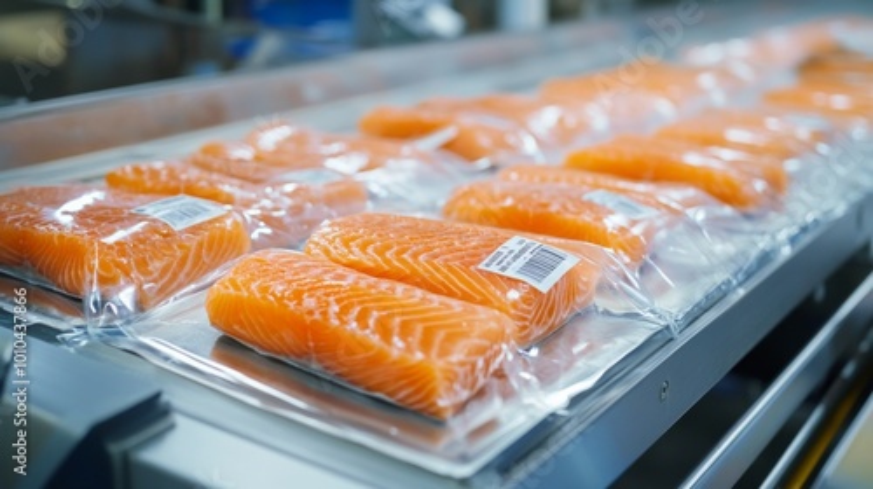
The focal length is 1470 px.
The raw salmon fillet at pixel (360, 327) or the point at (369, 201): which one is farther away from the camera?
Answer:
The point at (369, 201) sits farther back.
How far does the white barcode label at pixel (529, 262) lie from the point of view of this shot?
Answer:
It's 74.1 centimeters away.
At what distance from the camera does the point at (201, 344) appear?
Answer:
Roughly 70.1 centimeters from the viewpoint.
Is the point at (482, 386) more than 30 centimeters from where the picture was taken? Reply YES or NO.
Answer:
YES.
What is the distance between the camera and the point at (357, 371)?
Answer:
65.8 centimeters, roughly.
